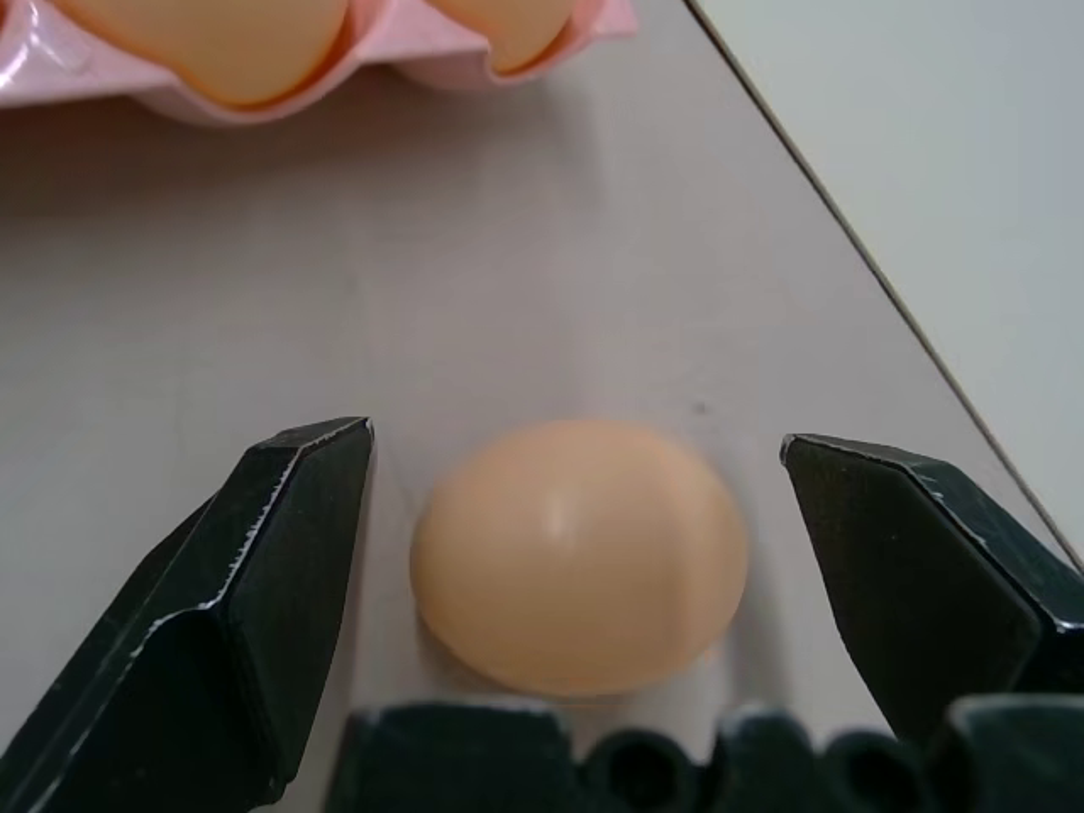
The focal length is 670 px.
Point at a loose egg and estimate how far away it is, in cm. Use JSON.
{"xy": [580, 556], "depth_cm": 8.2}
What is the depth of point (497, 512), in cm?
8.4
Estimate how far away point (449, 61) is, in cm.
10.9
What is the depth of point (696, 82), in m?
0.167
